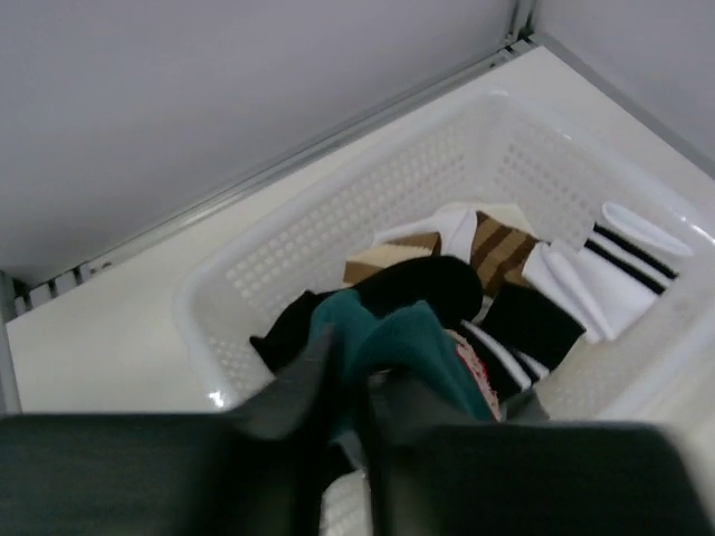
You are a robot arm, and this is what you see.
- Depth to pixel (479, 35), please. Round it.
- 58 cm or so.
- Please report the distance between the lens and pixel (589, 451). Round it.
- The depth is 3 cm.
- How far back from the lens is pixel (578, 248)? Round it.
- 39 cm or so.
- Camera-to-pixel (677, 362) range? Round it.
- Its depth is about 27 cm.
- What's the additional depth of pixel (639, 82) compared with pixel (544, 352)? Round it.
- Estimated 17 cm.
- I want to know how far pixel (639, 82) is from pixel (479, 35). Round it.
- Somewhere around 21 cm.
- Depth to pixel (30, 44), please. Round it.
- Roughly 35 cm.
